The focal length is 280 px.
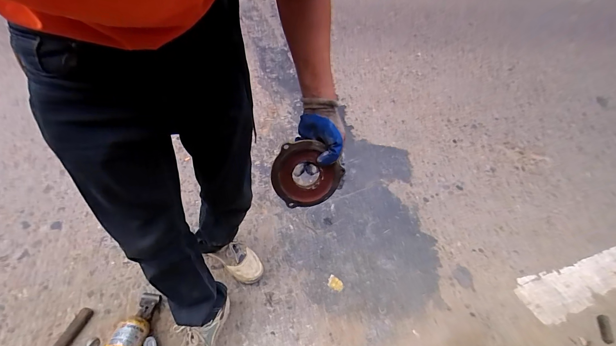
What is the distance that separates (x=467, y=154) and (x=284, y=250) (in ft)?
4.686

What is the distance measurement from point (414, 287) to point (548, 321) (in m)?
0.529

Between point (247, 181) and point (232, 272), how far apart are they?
0.523m

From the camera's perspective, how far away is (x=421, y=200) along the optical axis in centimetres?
151.1

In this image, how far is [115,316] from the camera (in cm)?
93.0

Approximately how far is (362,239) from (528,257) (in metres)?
0.891

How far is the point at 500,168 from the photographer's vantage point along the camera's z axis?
1.877m

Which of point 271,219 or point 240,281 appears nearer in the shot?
point 240,281

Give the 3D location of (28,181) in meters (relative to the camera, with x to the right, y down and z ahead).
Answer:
(-1.171, 0.034, 1.172)

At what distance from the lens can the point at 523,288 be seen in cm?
124.8

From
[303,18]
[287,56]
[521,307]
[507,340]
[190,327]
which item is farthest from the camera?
[287,56]

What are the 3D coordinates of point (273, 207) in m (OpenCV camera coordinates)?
(-0.157, 0.157, 1.286)

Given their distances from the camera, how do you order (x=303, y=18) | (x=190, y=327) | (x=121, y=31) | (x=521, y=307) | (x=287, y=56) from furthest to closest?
(x=287, y=56)
(x=521, y=307)
(x=190, y=327)
(x=303, y=18)
(x=121, y=31)

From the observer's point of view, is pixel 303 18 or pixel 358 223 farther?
pixel 358 223

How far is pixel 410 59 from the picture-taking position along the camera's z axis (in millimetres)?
1985

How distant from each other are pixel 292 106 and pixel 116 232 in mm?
1244

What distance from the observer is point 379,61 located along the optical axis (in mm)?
1959

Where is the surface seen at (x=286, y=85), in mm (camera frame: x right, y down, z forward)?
(-133, -547, 1746)

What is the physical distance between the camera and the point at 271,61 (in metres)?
1.848

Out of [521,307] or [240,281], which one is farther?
[521,307]

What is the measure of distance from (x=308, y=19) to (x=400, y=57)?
5.798 feet

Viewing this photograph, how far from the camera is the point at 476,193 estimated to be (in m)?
1.672

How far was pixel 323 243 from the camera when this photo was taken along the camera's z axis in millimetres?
1225
